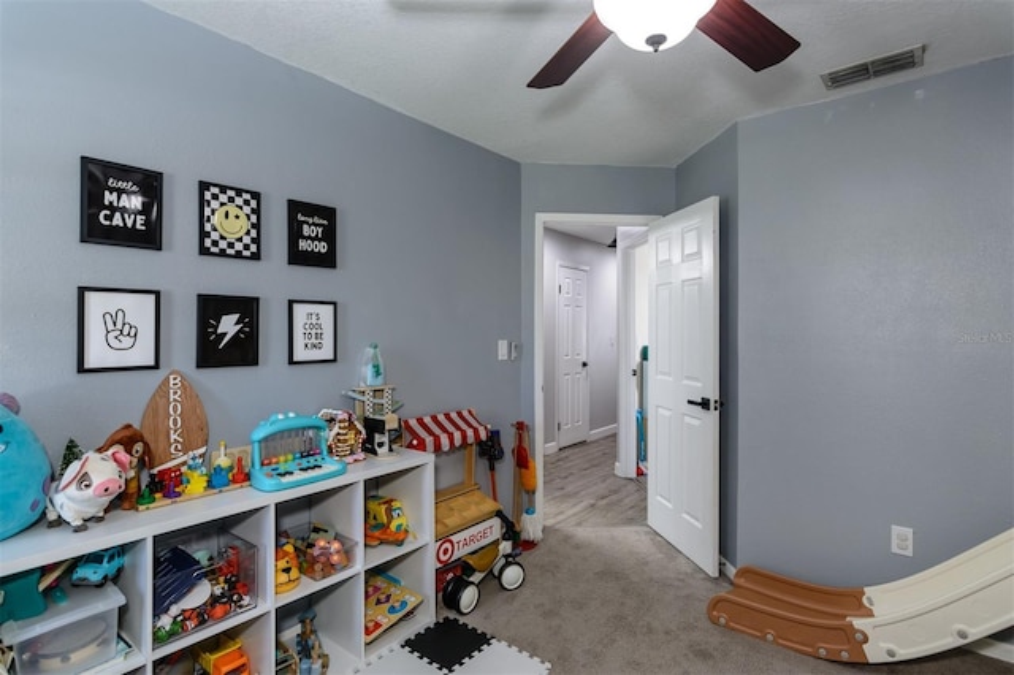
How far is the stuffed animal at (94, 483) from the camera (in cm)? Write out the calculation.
Edges: (116, 445), (55, 526)
True span ≈ 27.9 cm
Span in pixels = √((116 − 55)² + (526 − 445)²) = 101 px
Focal length ≈ 510 px
Depth = focal length × true span ÷ span in pixels = 510 × 27.9 ÷ 101 = 140.9 cm
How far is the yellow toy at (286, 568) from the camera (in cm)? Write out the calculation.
Edges: (287, 542), (287, 592)
True span ≈ 18.2 cm
Span in pixels = 592 − 542 = 50 px
Depth = focal length × true span ÷ span in pixels = 510 × 18.2 ÷ 50 = 185.6 cm
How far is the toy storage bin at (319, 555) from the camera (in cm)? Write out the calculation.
Edges: (300, 568), (355, 543)
True span ≈ 23.6 cm
Span in pixels = √((355 − 300)² + (568 − 543)²) = 60 px
Depth = focal length × true span ÷ span in pixels = 510 × 23.6 ÷ 60 = 200.6 cm
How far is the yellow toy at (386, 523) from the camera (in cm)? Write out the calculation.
Edges: (377, 494), (377, 545)
True span ≈ 21.9 cm
Span in pixels = 545 − 494 = 51 px
Depth = focal length × true span ÷ span in pixels = 510 × 21.9 ÷ 51 = 219.0 cm
